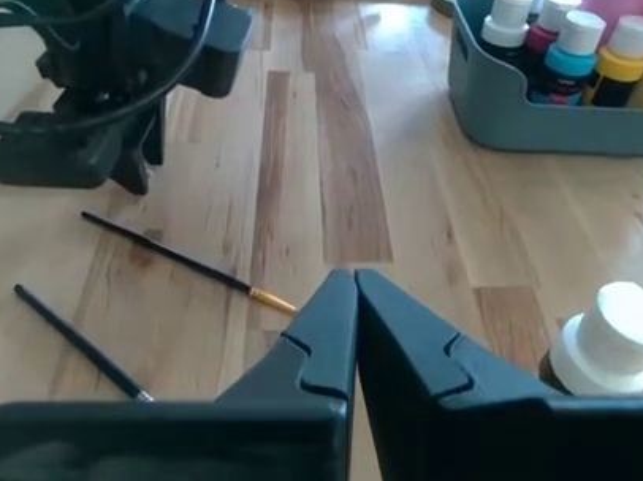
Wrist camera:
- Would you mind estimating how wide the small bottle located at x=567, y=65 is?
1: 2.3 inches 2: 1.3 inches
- 2
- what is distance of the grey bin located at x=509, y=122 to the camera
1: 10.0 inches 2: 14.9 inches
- 2
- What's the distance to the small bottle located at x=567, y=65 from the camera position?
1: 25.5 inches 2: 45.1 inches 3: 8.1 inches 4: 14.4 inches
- 4
